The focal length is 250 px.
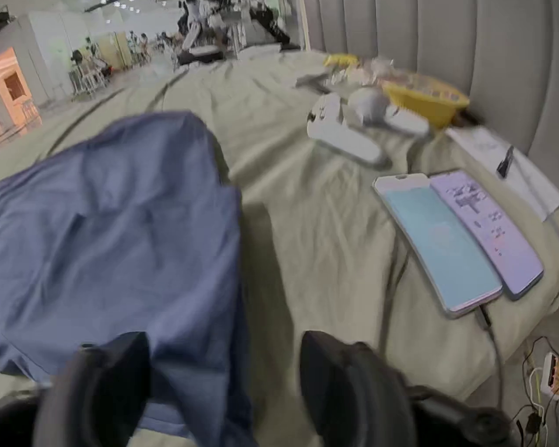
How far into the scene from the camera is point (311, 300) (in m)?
0.164

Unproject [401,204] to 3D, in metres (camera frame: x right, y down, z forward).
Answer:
(0.118, -0.019, 0.225)

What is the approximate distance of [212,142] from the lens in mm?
325

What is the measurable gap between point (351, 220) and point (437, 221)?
0.280ft

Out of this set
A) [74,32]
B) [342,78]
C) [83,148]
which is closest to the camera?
[83,148]

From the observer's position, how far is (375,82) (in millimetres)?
413

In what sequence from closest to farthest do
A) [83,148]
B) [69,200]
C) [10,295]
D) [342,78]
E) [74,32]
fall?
[10,295], [69,200], [83,148], [342,78], [74,32]

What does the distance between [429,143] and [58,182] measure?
1.872ft

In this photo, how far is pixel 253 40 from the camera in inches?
154.68

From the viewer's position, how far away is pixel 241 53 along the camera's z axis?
2.341 m

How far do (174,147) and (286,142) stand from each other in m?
0.145

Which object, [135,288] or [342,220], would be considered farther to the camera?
[342,220]

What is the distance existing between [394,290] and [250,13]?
2996mm

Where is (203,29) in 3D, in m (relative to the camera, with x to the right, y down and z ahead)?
(-1.001, -3.051, 2.972)

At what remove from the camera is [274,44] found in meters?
2.292

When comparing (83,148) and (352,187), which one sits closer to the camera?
(352,187)

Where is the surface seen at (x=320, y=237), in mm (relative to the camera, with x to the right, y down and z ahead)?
(34, 11, 203)

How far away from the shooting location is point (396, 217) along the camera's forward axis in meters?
0.215

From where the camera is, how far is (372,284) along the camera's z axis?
0.170 meters

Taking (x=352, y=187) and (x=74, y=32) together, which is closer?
(x=352, y=187)

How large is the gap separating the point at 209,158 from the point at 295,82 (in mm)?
352

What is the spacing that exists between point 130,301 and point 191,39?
420.1 cm

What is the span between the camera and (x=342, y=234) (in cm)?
20.5
